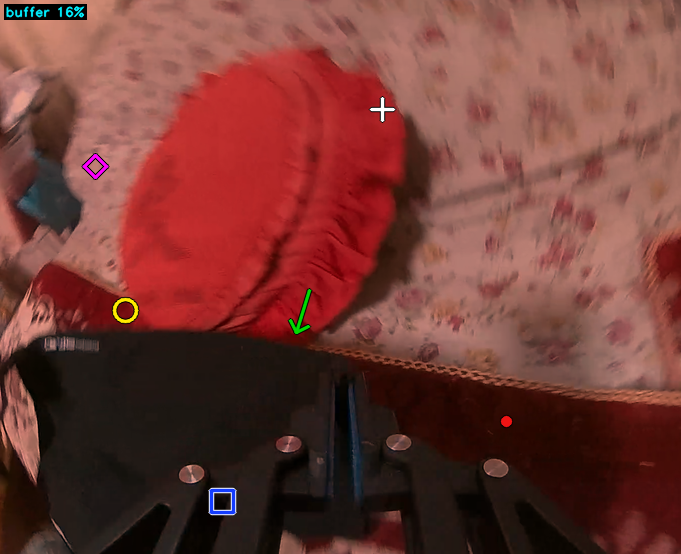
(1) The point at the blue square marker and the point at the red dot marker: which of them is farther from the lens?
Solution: The point at the red dot marker
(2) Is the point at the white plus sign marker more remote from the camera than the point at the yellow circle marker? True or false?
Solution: False
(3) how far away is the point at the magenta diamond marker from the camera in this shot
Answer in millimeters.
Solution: 571 mm
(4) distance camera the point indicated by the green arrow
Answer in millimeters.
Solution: 266 mm
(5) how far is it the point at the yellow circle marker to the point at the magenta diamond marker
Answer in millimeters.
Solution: 451 mm
